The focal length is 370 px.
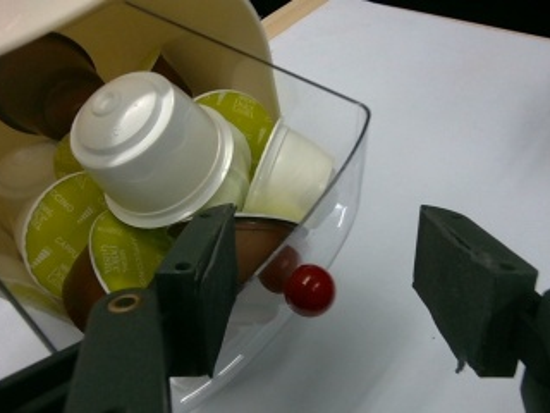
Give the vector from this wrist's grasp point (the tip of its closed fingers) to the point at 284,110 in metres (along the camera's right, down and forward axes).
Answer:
(-0.012, -0.052, 0.063)

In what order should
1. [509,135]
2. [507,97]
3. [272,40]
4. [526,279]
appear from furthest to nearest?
[272,40] > [507,97] > [509,135] > [526,279]

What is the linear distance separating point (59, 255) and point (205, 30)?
0.375ft

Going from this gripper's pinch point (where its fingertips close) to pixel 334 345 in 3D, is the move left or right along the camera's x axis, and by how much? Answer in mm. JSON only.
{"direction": "right", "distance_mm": 22}

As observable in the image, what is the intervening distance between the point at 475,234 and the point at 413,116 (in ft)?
0.991

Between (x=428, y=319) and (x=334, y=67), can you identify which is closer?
(x=428, y=319)

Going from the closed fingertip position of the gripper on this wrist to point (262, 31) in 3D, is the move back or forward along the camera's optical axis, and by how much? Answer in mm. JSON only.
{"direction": "forward", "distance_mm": 34}

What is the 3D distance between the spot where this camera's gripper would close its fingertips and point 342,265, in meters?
0.167

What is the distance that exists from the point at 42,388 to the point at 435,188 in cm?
29.3

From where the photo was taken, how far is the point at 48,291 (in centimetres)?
15.4

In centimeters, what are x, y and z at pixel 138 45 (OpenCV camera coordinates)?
(-6.9, -8.1, 19.2)

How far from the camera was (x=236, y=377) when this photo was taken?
0.783ft

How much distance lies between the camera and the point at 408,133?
0.343 meters

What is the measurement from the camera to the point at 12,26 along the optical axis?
0.098 m

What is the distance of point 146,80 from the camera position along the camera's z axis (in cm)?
12.5

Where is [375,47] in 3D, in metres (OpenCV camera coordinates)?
(0.122, -0.193, 0.444)

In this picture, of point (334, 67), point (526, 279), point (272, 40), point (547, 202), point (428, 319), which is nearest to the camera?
point (526, 279)

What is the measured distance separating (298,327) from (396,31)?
1.274 feet

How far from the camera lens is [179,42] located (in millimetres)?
181

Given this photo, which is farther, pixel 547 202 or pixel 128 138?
pixel 547 202

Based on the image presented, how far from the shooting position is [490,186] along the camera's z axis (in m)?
0.287

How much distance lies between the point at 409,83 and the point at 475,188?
153 millimetres

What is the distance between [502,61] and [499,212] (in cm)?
20.6

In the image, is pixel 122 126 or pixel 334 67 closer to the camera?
pixel 122 126

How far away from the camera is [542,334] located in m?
0.062

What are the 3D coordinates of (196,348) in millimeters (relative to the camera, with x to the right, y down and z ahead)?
(-15, 28, 74)

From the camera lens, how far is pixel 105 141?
0.363 feet
